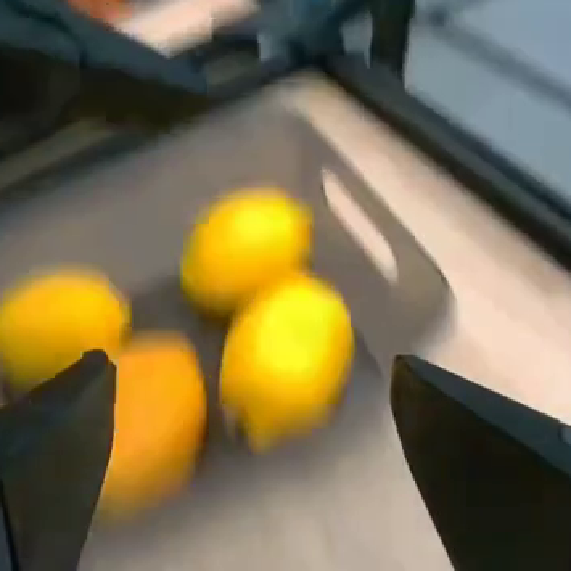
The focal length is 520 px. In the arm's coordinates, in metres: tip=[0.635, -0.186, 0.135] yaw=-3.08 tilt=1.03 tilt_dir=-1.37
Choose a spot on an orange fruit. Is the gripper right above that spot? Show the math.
Orange fruit: at (153, 419)
Going straight down, the gripper lands at: (307, 516)
Offset right in the picture ≈ -0.047 m
Offset up in the picture ≈ 0.022 m
Picture right, in the arm's axes = (cos(yaw), sin(yaw)) = (cos(-3.08), sin(-3.08)) = (-0.998, -0.062)
Picture up, in the arm's axes = (-sin(yaw), cos(yaw)) = (0.062, -0.998)
Move = offset right × picture right + offset up × picture up = -0.047 × (-0.998, -0.062) + 0.022 × (0.062, -0.998) = (0.048, -0.019) m
Goal = tip + move = (0.635, -0.186) + (0.048, -0.019) = (0.683, -0.205) m
Length of the move = √(0.048² + (-0.019)²) = 0.052 m
Lined up (within 0.02 m)? 0.052 ≥ 0.02, so no
